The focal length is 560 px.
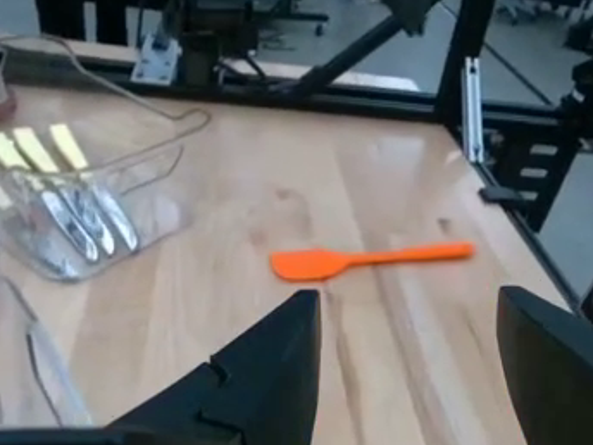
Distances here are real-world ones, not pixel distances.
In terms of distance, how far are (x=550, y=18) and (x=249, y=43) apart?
4483 millimetres

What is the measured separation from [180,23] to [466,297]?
1.632 feet

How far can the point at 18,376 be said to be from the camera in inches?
14.92

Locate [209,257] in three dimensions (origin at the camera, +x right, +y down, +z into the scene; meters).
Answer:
(-0.074, 0.030, 0.495)

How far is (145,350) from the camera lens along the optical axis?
0.406m

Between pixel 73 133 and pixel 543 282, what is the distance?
0.516 metres

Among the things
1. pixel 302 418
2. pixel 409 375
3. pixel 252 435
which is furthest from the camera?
pixel 409 375

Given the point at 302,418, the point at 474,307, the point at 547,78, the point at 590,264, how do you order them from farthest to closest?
the point at 547,78
the point at 590,264
the point at 474,307
the point at 302,418

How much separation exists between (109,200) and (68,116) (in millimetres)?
187

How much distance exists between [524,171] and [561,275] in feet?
1.140

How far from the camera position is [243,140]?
0.670 m

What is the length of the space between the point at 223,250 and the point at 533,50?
3.760 meters

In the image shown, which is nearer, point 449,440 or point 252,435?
point 252,435

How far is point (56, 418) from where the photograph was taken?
1.173 feet

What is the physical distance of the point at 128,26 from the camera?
3.343 feet

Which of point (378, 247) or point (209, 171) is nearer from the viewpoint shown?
point (378, 247)

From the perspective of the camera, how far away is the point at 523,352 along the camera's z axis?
3.46 inches

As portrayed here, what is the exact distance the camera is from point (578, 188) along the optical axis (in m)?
2.324

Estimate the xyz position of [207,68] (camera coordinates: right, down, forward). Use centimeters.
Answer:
(-11.5, -20.4, 74.7)

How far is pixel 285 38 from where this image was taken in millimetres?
3174

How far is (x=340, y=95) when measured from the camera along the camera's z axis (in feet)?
2.573

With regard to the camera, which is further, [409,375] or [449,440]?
[409,375]

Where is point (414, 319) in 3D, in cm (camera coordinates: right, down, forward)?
(9.9, 8.1, 45.9)
